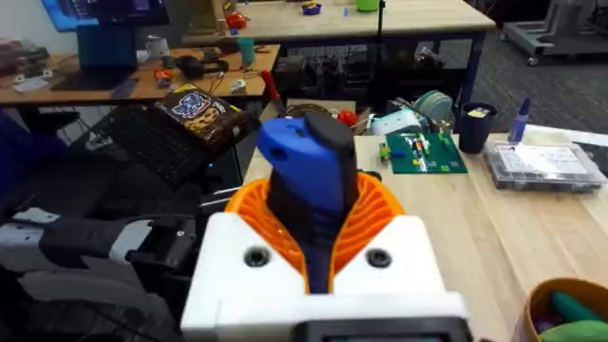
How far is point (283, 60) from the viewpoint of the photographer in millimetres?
3160

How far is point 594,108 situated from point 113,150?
12.634ft

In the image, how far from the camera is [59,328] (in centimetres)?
159.5

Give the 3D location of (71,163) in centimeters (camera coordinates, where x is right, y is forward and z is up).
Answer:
(-124.0, 182.5, 1.0)

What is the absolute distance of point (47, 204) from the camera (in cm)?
156.9

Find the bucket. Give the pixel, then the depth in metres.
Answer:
[546,294], 0.456 metres

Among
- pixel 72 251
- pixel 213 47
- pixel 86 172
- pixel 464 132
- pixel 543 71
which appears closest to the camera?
pixel 72 251

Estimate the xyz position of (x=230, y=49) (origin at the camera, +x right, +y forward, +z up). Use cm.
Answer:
(-43.6, 196.8, 65.7)

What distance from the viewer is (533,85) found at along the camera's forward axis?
3.10 m

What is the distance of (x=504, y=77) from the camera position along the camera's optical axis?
3290 mm

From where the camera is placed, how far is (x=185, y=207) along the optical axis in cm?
223.1

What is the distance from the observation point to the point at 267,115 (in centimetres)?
122.1

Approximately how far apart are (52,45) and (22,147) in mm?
1095

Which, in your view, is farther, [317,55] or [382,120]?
[317,55]

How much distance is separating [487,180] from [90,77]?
191.0cm

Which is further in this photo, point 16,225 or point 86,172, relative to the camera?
point 86,172

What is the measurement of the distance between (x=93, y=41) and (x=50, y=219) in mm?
1814

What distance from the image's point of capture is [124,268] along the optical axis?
39.4 cm
